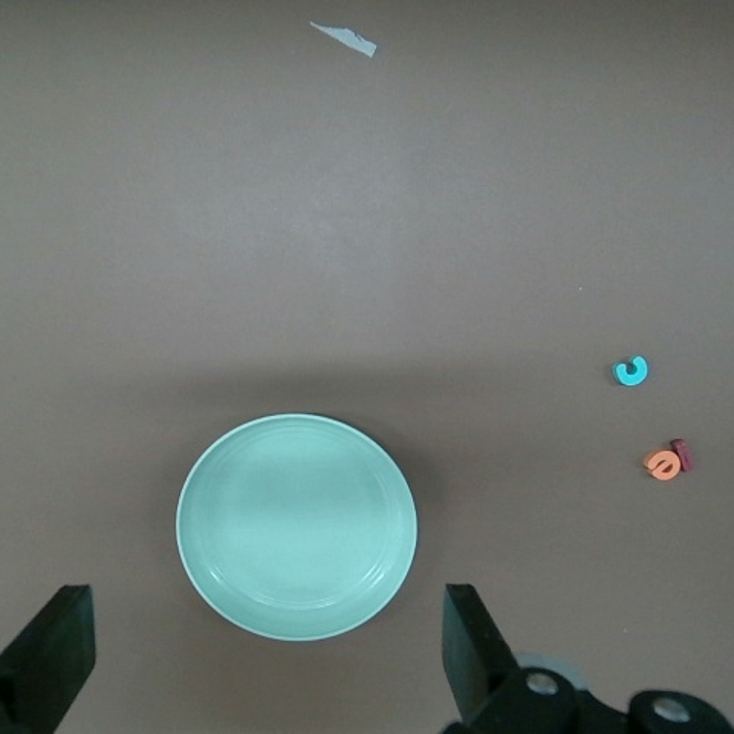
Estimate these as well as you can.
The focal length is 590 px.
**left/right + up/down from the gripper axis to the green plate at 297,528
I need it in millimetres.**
right: 1 mm, down: 100 mm

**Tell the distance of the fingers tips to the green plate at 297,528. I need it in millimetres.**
350 mm

